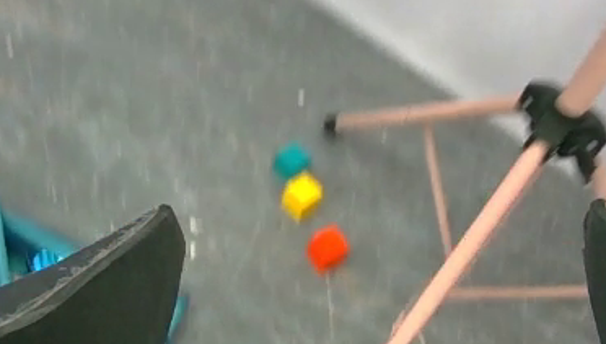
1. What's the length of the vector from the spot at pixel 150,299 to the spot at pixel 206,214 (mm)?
Approx. 506 mm.
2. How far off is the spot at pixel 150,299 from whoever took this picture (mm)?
Approx. 135 mm.
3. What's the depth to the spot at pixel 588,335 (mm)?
Approx. 638 mm.
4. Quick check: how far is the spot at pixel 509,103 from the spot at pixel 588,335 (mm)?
Approx. 287 mm.
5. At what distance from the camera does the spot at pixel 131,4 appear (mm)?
Approx. 792 mm.
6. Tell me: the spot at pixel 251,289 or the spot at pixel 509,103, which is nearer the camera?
The spot at pixel 509,103.
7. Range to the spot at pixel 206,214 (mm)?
Approx. 637 mm.
